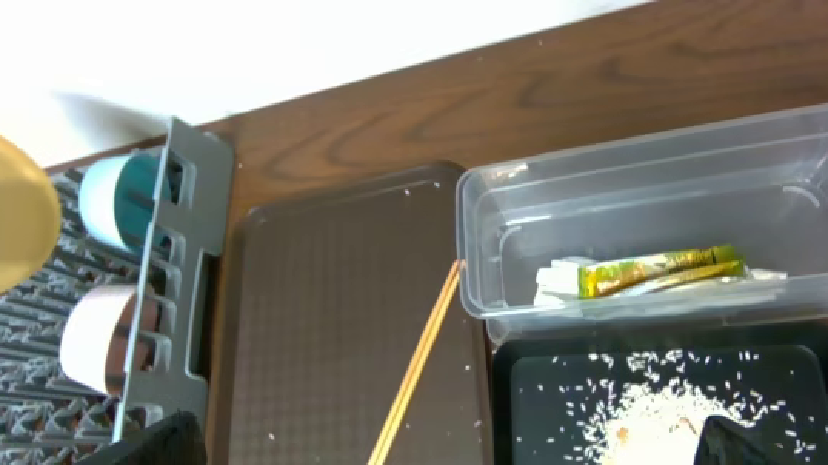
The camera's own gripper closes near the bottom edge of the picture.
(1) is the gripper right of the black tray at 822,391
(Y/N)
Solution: N.
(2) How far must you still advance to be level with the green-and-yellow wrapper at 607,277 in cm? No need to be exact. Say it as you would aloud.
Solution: Thirty-two centimetres.
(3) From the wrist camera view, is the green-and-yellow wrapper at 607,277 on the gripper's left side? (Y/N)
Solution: N.
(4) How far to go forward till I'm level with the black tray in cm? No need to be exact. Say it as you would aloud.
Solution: Twenty-four centimetres.
